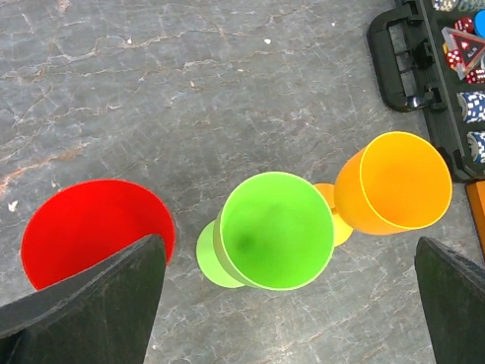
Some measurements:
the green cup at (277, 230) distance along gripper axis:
0.132 m
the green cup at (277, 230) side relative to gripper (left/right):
left
